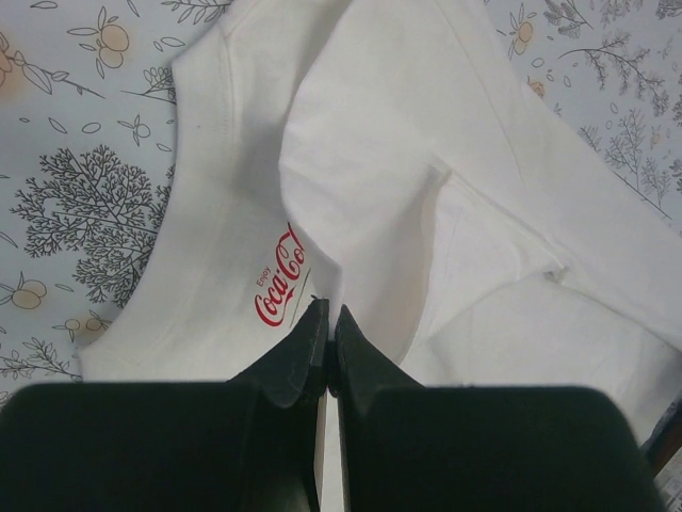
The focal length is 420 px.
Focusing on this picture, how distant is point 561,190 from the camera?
0.30 m

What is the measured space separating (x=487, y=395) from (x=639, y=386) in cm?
57.4

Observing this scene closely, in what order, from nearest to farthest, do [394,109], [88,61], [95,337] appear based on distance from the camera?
[88,61]
[95,337]
[394,109]

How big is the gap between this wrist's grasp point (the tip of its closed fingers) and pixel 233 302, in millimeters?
96

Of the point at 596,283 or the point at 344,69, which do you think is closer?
the point at 344,69

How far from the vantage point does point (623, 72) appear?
0.943 ft

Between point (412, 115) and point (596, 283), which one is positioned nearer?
point (412, 115)

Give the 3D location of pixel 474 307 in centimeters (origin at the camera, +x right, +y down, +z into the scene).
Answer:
(10.5, 3.5, 30.9)

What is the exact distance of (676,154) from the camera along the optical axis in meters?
0.34

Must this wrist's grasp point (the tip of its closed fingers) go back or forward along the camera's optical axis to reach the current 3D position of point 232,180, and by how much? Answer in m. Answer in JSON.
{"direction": "forward", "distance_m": 0.056}

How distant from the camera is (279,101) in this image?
201 millimetres

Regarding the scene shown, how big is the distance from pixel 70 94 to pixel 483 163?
8.74 inches

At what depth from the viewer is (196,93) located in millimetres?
186

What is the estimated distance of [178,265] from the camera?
20.8 centimetres

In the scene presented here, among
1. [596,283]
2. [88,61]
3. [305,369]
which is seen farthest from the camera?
[596,283]

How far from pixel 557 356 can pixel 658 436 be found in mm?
312

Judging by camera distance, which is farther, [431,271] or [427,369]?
[427,369]

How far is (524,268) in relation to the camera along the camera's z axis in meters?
0.30

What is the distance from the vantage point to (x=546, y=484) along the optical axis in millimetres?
28

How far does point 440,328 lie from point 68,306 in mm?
223

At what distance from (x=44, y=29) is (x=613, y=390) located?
55.6cm

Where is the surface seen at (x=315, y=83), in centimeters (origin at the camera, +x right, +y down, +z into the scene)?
(-0.8, -8.6, 20.3)

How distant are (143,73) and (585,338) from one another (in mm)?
413

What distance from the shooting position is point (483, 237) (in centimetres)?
27.6

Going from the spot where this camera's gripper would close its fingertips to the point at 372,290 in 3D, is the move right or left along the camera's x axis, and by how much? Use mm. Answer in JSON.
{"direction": "right", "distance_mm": 25}

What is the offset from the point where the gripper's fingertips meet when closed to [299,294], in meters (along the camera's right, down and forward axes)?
(-0.017, 0.002, 0.092)

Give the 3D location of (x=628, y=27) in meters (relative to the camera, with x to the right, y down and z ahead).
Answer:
(0.196, -0.154, 0.274)
